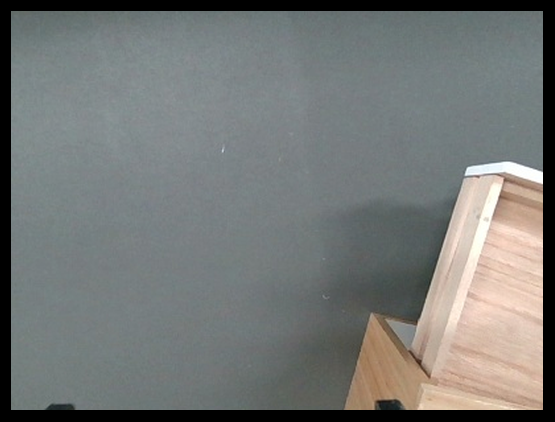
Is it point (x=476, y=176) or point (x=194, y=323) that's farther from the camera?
Point (x=194, y=323).
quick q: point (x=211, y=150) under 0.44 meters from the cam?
No.
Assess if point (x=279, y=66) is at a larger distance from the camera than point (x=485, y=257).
Yes.
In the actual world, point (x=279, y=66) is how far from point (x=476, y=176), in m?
About 0.241 meters.
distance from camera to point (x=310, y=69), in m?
About 0.567 meters.
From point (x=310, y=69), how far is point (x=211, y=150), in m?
About 0.140 meters.
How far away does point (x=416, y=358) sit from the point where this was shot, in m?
About 0.450 meters.
